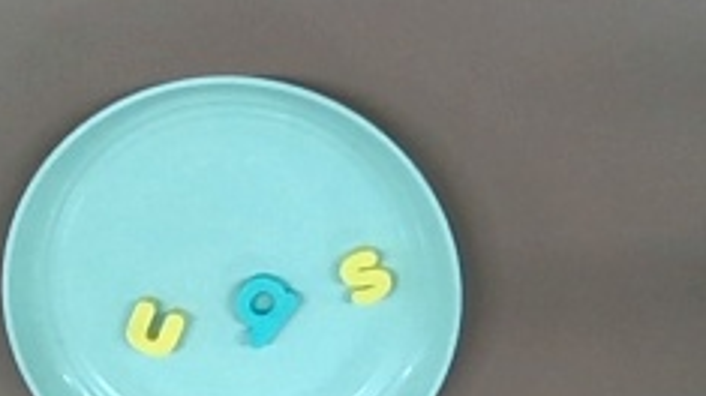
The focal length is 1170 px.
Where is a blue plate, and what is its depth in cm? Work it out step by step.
Pixel: (232, 277)
Endpoints: (4, 292), (461, 292)
Size in the image = 461 - 4 = 457 px
Physical size: about 20.0 cm
Depth = focal length * physical size / size in the image = 1170 * 20.0 / 457 = 51.2 cm
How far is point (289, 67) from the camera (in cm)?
49.7
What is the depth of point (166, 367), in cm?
53.7
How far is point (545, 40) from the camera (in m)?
0.492
